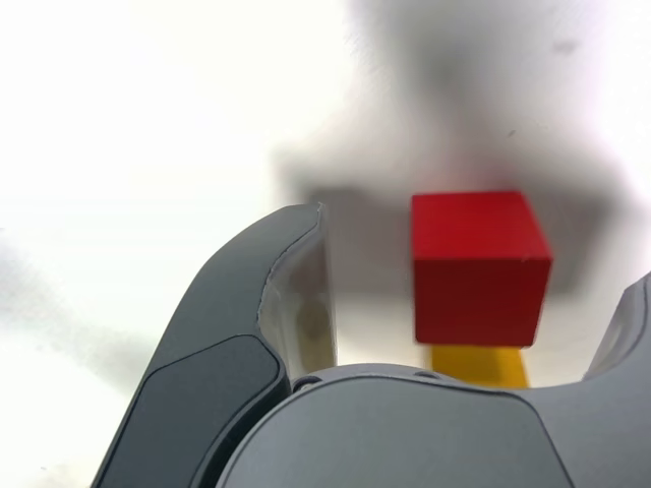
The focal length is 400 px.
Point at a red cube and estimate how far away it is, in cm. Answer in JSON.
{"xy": [478, 267], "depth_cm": 11.6}
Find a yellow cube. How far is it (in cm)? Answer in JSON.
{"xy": [478, 364], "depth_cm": 17.4}
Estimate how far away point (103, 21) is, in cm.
13.2
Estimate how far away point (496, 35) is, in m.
0.12
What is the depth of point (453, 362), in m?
0.18
